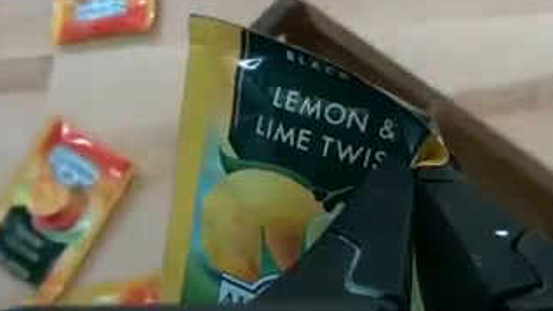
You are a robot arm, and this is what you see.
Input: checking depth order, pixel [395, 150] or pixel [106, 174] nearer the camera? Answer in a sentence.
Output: From the camera's viewpoint, the closer of pixel [395, 150] and pixel [106, 174] is pixel [395, 150].
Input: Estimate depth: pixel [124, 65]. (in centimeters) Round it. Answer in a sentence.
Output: In camera coordinates, pixel [124, 65] has a depth of 34 centimetres.
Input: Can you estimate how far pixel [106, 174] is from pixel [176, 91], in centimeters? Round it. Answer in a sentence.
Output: The direct distance between pixel [176, 91] and pixel [106, 174] works out to 6 centimetres.
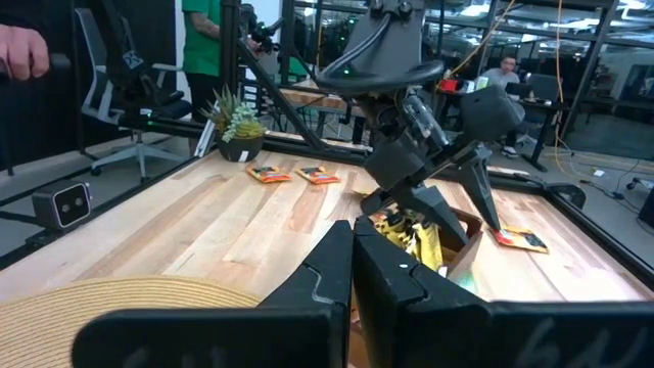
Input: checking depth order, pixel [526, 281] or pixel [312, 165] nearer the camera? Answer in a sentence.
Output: From the camera's viewpoint, the closer of pixel [526, 281] and pixel [312, 165] is pixel [526, 281].
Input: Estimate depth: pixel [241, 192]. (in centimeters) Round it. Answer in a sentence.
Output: In camera coordinates, pixel [241, 192] has a depth of 55 centimetres.
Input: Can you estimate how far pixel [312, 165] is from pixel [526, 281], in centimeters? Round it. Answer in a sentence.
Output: The direct distance between pixel [526, 281] and pixel [312, 165] works out to 45 centimetres.
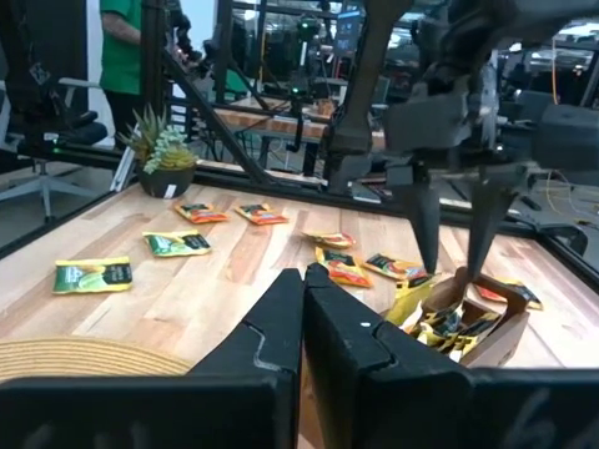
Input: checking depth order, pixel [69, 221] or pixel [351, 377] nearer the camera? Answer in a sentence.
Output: From the camera's viewpoint, the closer of pixel [69, 221] and pixel [351, 377] is pixel [351, 377].
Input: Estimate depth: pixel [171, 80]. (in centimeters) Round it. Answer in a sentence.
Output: In camera coordinates, pixel [171, 80] has a depth of 72 centimetres.
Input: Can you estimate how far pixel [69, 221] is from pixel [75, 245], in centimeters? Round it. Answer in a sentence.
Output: The direct distance between pixel [75, 245] and pixel [69, 221] works out to 8 centimetres.
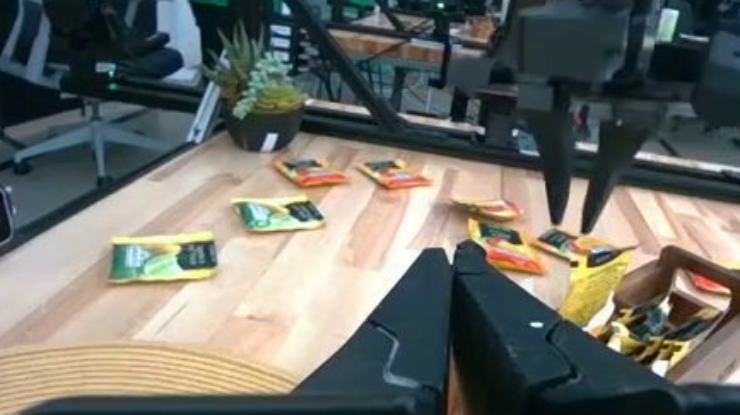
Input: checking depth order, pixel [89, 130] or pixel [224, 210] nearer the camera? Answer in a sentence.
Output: From the camera's viewpoint, the closer of pixel [89, 130] and pixel [224, 210] is pixel [224, 210].
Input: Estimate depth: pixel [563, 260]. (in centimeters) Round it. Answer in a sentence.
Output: In camera coordinates, pixel [563, 260] has a depth of 51 centimetres.
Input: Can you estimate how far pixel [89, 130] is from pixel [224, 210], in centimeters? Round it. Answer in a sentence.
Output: The direct distance between pixel [224, 210] and pixel [89, 130] works out to 259 centimetres.
